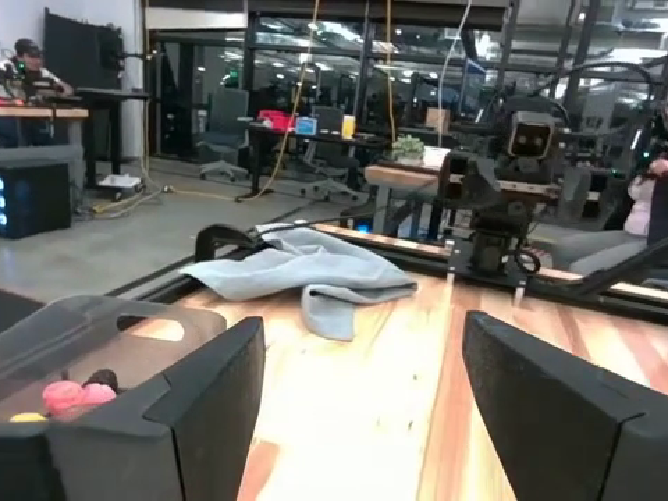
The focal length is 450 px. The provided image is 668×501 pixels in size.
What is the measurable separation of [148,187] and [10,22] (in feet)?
5.958

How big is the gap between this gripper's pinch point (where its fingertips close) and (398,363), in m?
0.390

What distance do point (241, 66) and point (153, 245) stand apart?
9.541 feet

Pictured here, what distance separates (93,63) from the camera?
12.975 feet

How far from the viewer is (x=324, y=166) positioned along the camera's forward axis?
200.22 inches

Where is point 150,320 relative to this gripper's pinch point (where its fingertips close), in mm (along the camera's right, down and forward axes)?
(-161, 39, 264)

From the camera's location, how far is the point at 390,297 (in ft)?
2.096

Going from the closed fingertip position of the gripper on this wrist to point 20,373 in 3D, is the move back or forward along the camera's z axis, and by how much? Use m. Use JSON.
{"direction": "forward", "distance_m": 0.218}

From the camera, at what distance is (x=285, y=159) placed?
5238 millimetres

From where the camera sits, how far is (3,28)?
3.680 m

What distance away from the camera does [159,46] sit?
5395 mm

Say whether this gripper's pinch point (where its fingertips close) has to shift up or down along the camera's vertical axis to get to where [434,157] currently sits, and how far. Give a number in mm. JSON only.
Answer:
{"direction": "up", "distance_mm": 514}

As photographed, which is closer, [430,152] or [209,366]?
[209,366]

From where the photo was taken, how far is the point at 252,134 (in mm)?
5077

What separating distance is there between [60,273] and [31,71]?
191.3 centimetres

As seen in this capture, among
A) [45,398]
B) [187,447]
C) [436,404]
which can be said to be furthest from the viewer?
[436,404]

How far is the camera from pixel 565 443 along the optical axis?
2.72 inches

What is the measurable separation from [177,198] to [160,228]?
1133 millimetres

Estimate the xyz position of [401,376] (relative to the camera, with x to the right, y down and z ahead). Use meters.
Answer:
(0.068, 0.129, 0.461)

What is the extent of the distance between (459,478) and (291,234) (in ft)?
1.713

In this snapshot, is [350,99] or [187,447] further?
[350,99]

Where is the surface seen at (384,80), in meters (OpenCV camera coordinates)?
(0.517, -1.750, 4.654)

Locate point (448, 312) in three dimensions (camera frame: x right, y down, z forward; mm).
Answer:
(158, 86, 628)

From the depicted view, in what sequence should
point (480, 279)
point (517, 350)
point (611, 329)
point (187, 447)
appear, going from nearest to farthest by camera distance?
point (187, 447), point (517, 350), point (611, 329), point (480, 279)

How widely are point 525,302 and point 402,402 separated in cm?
37.0

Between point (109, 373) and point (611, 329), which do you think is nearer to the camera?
point (109, 373)

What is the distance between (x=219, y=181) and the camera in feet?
18.371
